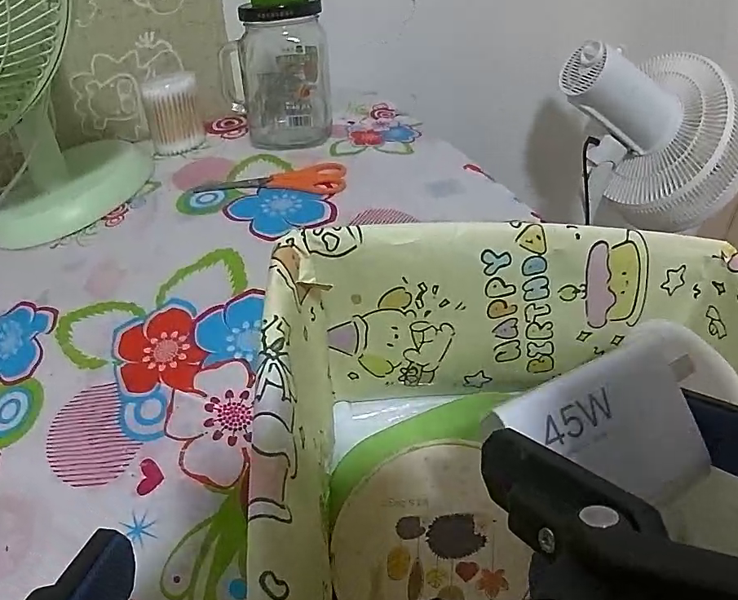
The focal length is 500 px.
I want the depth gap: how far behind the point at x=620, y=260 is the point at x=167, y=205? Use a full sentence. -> Along the optical axis, the point at x=167, y=205 is offset behind the point at x=620, y=260 by 8.1 in.
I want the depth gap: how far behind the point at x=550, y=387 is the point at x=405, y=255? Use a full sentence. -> Along the optical axis, the point at x=405, y=255 is offset behind the point at x=550, y=387 by 1.9 in.
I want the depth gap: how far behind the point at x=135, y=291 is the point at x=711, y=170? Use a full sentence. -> Along the optical axis, the point at x=711, y=170 is offset behind the point at x=135, y=291 by 7.8 in.
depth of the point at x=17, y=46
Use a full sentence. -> The point at x=17, y=46 lies at roughly 9.4 in from the camera.
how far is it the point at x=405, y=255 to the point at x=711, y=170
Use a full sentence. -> The actual distance between the point at x=405, y=255 and the point at x=711, y=170 is close to 21.7 in.
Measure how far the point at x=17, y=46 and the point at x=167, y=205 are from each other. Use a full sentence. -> The distance separating the point at x=17, y=46 and the point at x=167, y=205 is roughly 7.3 in.
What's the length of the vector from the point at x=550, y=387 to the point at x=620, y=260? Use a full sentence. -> Measured in 3D, the distance from the point at x=550, y=387 to the point at x=620, y=260 is 3.5 in.
